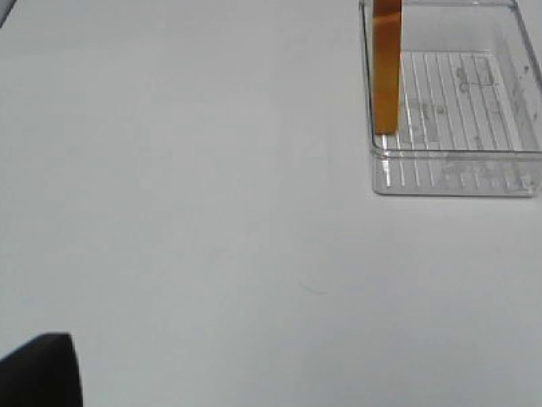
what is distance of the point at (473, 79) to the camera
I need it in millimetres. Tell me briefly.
From where the picture was taken, the point at (473, 79) is about 559 millimetres away.
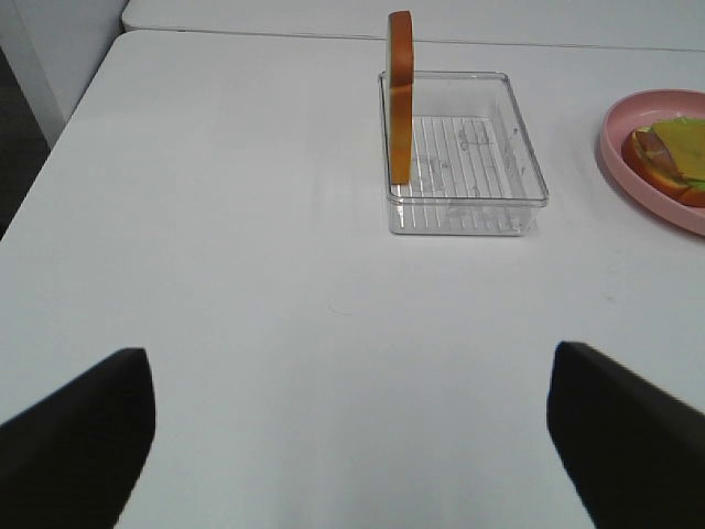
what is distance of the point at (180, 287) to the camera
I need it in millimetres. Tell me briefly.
From where the picture was taken, the point at (180, 287) is about 433 millimetres away.
